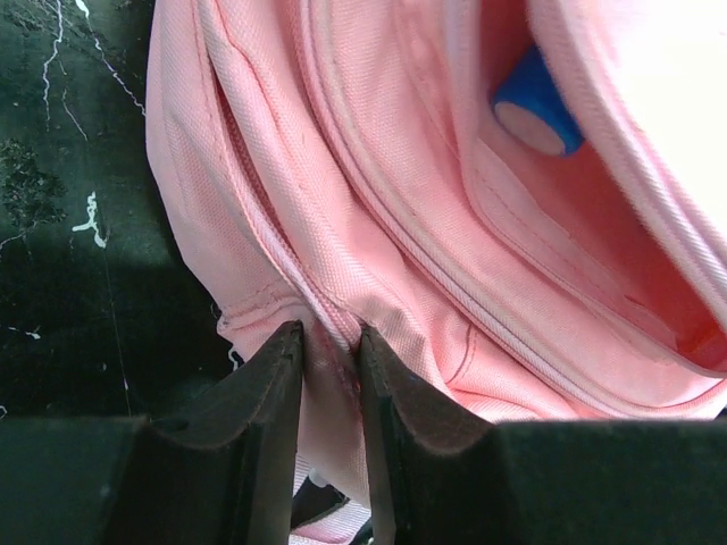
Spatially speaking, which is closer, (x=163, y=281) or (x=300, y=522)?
(x=163, y=281)

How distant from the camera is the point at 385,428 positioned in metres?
0.09

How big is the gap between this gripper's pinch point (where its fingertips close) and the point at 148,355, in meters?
0.06

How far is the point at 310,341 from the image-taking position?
0.14 metres

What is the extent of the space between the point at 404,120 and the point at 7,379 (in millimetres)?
136

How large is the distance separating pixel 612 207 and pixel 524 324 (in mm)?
52

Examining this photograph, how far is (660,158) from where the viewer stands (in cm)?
12.8

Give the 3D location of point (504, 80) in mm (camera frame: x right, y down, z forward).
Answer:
(44, -61, 157)

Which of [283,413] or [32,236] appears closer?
[283,413]

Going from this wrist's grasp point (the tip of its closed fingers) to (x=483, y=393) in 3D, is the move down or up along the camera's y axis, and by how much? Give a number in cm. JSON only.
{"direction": "down", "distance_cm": 2.2}

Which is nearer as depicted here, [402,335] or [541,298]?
[402,335]

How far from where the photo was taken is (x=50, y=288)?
0.13m

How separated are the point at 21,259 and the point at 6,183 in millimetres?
21

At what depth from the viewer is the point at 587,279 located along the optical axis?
0.18 m

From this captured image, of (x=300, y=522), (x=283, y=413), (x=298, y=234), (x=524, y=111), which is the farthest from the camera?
(x=300, y=522)

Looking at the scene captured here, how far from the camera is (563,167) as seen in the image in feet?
0.56

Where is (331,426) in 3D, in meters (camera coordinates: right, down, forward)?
(-0.010, 0.045, 0.142)

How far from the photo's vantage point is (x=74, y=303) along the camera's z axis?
13.8 centimetres

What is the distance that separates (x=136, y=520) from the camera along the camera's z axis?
4.0 centimetres

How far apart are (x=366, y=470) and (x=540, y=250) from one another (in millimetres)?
94

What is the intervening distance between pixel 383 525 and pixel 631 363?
13.7cm

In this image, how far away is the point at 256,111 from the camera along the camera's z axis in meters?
0.12

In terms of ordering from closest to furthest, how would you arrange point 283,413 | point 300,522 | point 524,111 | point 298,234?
point 283,413
point 298,234
point 524,111
point 300,522

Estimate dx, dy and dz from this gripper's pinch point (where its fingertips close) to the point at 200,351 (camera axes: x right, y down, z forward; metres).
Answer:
(-0.045, 0.008, 0.015)

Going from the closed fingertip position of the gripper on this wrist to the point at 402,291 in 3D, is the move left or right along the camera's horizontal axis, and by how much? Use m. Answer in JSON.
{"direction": "right", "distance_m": 0.023}

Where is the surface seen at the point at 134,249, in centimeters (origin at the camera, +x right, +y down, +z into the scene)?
(-7.1, -0.7, 14.7)

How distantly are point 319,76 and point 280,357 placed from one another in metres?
0.07
